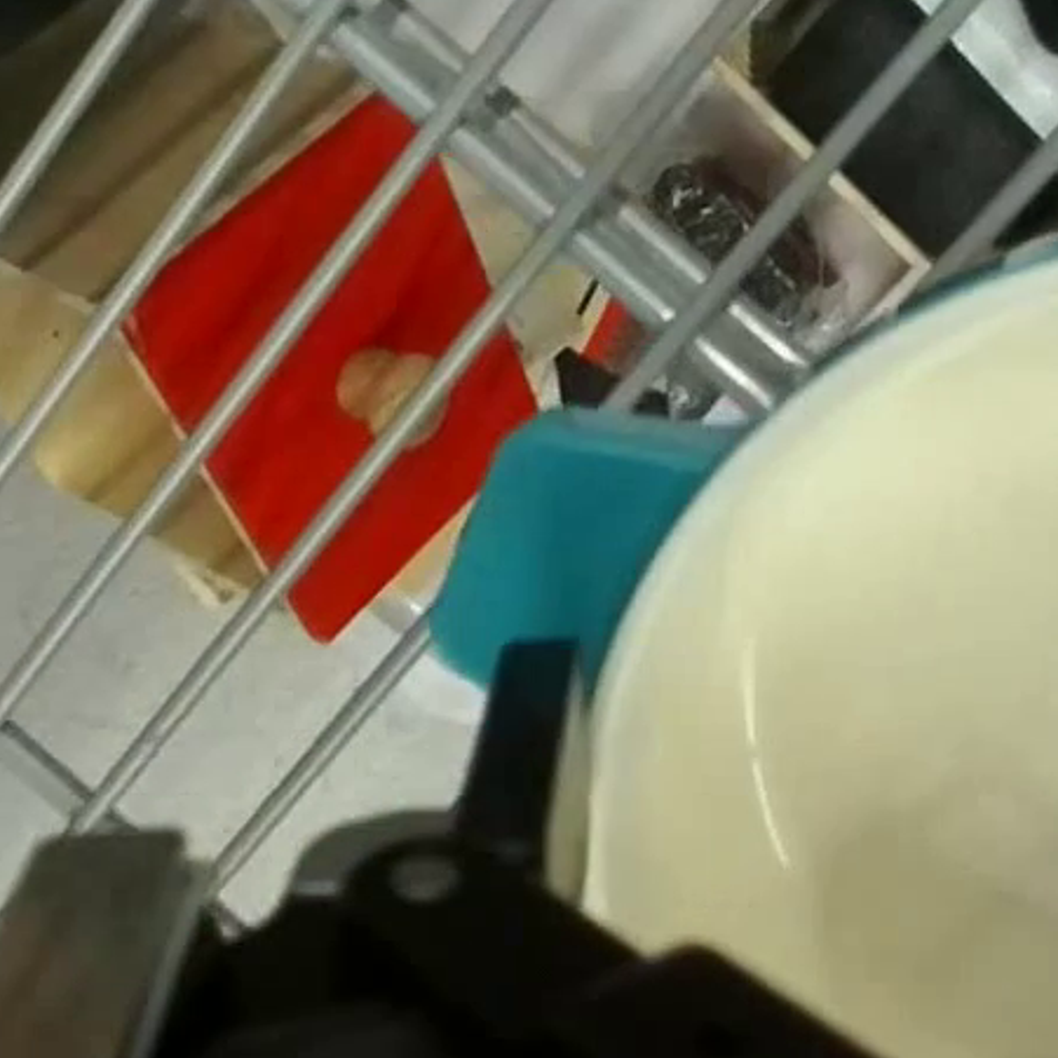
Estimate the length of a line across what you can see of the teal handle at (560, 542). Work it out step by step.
Real span: about 3.1 cm
Endpoints: (471, 684), (640, 416)
Span in the image = sqrt((640 - 471)^2 + (684 - 416)^2) = 317 px
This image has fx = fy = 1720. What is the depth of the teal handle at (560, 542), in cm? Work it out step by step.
Depth = focal length * real span / span in the image = 1720 * 3.1 / 317 = 16.8 cm
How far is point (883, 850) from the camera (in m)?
0.184
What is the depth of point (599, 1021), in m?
0.094
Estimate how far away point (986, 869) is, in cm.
18.8
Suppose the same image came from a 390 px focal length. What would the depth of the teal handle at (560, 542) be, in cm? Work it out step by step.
Depth = focal length * real span / span in the image = 390 * 3.1 / 317 = 3.8 cm
